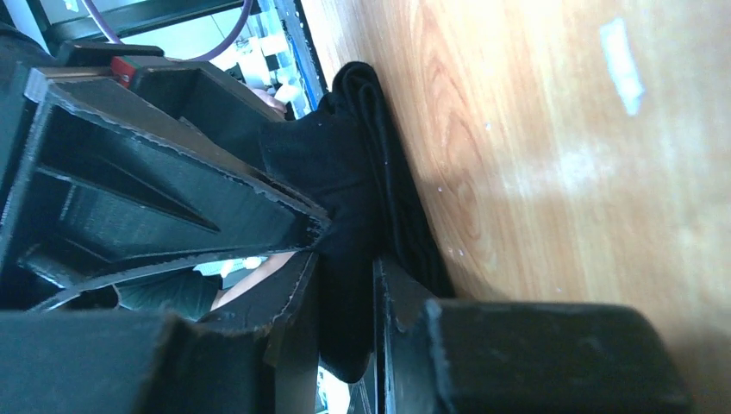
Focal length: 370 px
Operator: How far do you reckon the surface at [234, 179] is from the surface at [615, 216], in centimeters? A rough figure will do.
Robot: 10
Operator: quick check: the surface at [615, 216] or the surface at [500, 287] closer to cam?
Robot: surface at [615, 216]
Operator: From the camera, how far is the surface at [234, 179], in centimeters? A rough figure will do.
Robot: 11
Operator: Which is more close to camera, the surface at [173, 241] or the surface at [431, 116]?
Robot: surface at [431, 116]
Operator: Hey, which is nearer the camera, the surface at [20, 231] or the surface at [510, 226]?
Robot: surface at [510, 226]
